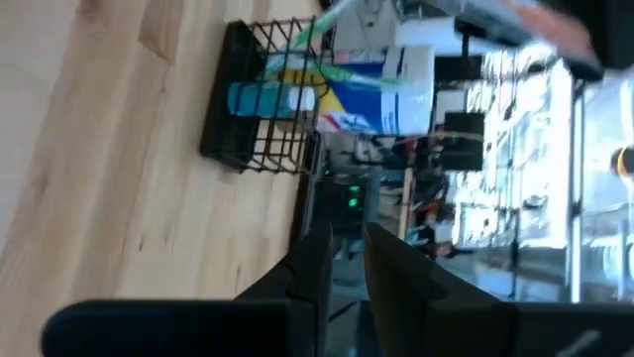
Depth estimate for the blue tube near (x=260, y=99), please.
32.8 centimeters.
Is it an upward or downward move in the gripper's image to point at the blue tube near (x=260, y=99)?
Up in the wrist-cam view.
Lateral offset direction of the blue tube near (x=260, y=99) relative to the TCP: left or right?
The blue tube near (x=260, y=99)? left.
